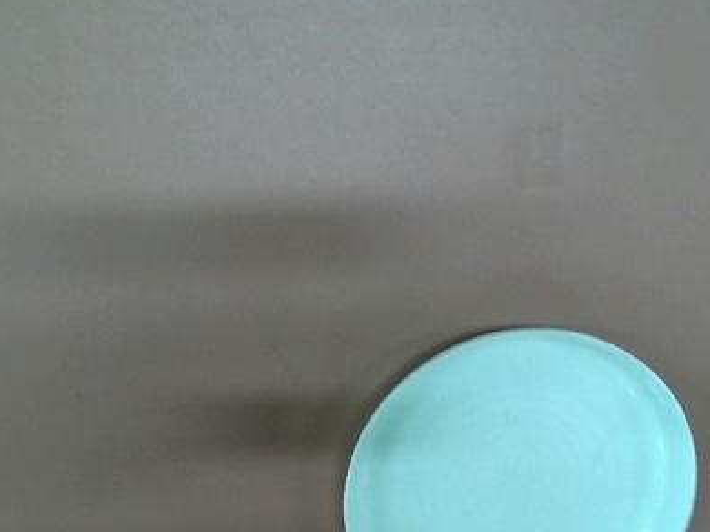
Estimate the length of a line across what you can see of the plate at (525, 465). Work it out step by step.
Actual size ≈ 18.6 cm
Edges: (346, 524), (695, 448)
Apparent size = √((695 − 346)² + (524 − 448)²) = 357 px
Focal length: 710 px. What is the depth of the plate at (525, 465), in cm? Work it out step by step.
Depth = focal length × actual size ÷ apparent size = 710 × 18.6 ÷ 357 = 37.0 cm
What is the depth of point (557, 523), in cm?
38.6
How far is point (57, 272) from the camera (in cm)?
33.0
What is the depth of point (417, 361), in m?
0.36
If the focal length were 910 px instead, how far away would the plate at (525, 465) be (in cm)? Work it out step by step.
Depth = focal length × actual size ÷ apparent size = 910 × 18.6 ÷ 357 = 47.4 cm
